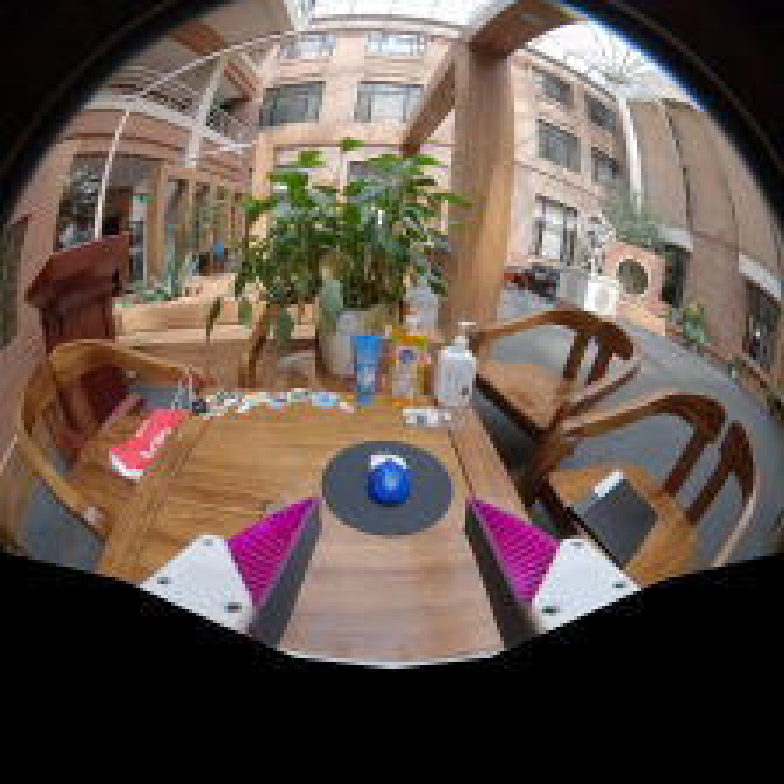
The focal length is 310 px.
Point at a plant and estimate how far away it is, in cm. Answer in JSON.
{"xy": [316, 264], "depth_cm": 93.8}
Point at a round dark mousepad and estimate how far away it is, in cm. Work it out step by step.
Pixel: (344, 484)
Opposite edges: (323, 488), (449, 488)
Size in the image = 449 - 323 = 126 px
Actual size ≈ 20.5 cm
Distance = focal length · actual size / size in the image = 310 · 20.5 / 126 = 50.4 cm
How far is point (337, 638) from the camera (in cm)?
25.1
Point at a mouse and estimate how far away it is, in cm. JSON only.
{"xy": [386, 481], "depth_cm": 43.7}
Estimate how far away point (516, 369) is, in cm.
137.3
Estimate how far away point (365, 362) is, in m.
0.653
